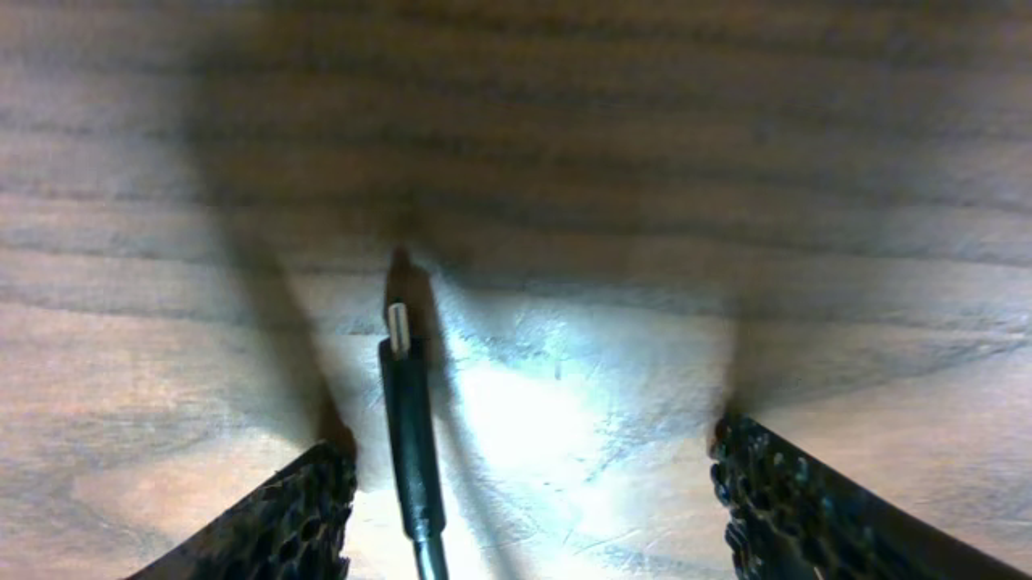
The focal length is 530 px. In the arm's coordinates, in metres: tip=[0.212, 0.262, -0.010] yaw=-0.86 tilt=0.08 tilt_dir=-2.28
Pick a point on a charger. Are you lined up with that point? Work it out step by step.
Charger: pixel (410, 435)
Spot straight below the gripper: (509, 475)
Error right in the picture ≈ -0.015 m
Error up in the picture ≈ 0.021 m
Picture right, in the arm's axes = (cos(yaw), sin(yaw)) = (cos(-0.86), sin(-0.86)) = (0.652, -0.758)
Picture up, in the arm's axes = (-sin(yaw), cos(yaw)) = (0.758, 0.652)
Move = error right × picture right + error up × picture up = -0.015 × (0.652, -0.758) + 0.021 × (0.758, 0.652) = (0.006, 0.025) m
Target = tip + move = (0.212, 0.262) + (0.006, 0.025) = (0.218, 0.287) m
Distance to move = √(0.006² + 0.025²) = 0.026 m
Lined up (within 0.02 m)? 0.026 ≥ 0.02, so no
